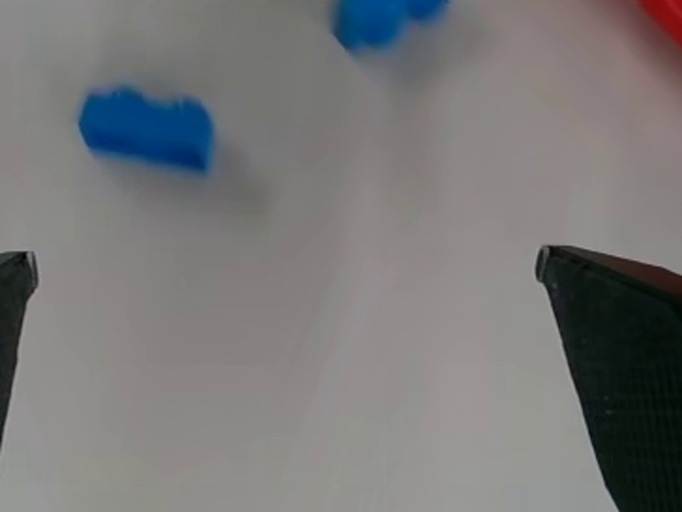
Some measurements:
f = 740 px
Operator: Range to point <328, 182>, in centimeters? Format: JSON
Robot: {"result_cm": 20.1}
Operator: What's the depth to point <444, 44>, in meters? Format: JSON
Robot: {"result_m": 0.216}
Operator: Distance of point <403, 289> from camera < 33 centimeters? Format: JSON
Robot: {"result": true}
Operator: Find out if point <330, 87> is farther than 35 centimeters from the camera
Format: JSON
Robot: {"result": false}
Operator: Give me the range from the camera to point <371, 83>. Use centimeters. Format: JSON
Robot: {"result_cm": 21.0}
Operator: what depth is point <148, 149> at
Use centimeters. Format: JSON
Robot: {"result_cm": 18.9}
